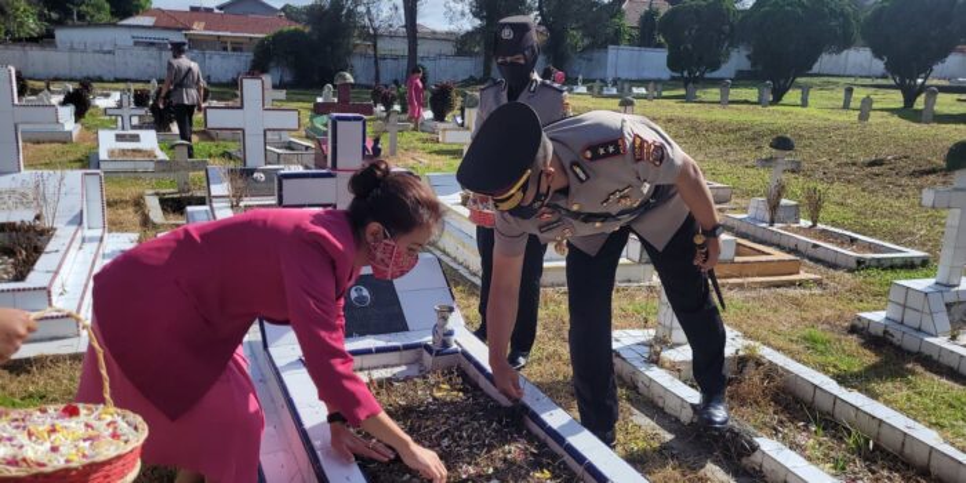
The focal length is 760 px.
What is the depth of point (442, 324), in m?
3.479
